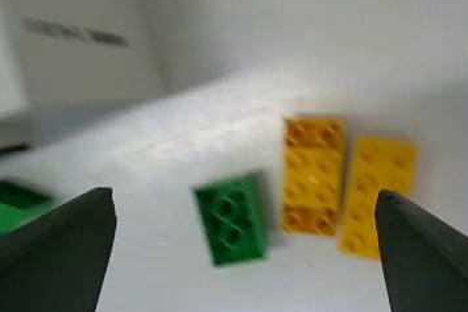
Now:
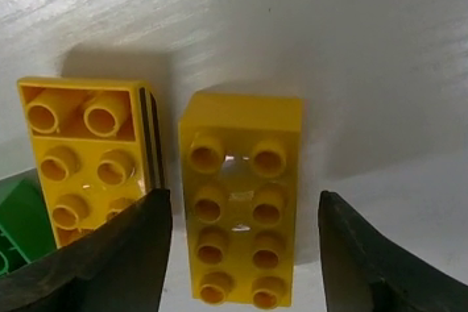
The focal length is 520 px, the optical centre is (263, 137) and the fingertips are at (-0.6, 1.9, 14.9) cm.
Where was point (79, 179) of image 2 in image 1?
[306, 170]
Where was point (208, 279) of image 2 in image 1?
[350, 238]
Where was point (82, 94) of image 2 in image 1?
[316, 124]
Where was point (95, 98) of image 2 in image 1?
[324, 128]
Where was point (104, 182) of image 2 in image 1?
[319, 172]
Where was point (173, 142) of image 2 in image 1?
[350, 156]
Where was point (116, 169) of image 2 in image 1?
[327, 166]
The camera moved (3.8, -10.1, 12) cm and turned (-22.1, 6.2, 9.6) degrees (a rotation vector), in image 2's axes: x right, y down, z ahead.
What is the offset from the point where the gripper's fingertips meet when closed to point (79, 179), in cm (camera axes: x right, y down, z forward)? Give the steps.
Match in image 1: (306, 170)
Lens distortion: small
With the camera's turn undone = (306, 170) rotated by (22.1, -6.2, -9.6) degrees = (238, -39)
Parallax in y = -39 - 179 = -218 px
Pixels from centre = -39 - 137 = -176 px
Depth = (focal length * move down - pixels from centre * move ahead) / parallax = (520 * (-10.1) - (-176) * 12) / (-218) = (-5252 - (-2112)) / (-218) = -3140 / (-218) = 14.4 cm
Right of the camera = (x - centre x) * depth / focal length = (79 - 263) * 14.4 / 520 = -5.1 cm
Down from the camera = (y - centre y) * depth / focal length = (179 - 137) * 14.4 / 520 = 1.2 cm
From the fingertips = (right, down, depth) - fingertips = (-5.1, 1.2, 14.4) - (-0.6, 1.9, 14.9) = (-4.5, -0.7, -0.5) cm
Between the fingers? maybe
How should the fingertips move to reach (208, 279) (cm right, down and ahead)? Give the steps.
Match in image 1: (350, 238)
Lens distortion: small
With the camera's turn undone = (350, 238) rotated by (22.1, -6.2, -9.6) degrees = (291, 24)
Parallax in y = 24 - 279 = -255 px
Pixels from centre = 24 - 137 = -113 px
Depth = (focal length * move down - pixels from centre * move ahead) / parallax = (520 * (-10.1) - (-113) * 12) / (-255) = (-5252 - (-1356)) / (-255) = -3896 / (-255) = 15.3 cm
Right of the camera = (x - centre x) * depth / focal length = (208 - 263) * 15.3 / 520 = -1.6 cm
Down from the camera = (y - centre y) * depth / focal length = (279 - 137) * 15.3 / 520 = 4.2 cm
From the fingertips = (right, down, depth) - fingertips = (-1.6, 4.2, 15.3) - (-0.6, 1.9, 14.9) = (-1.0, 2.3, 0.4) cm
Between the fingers? maybe
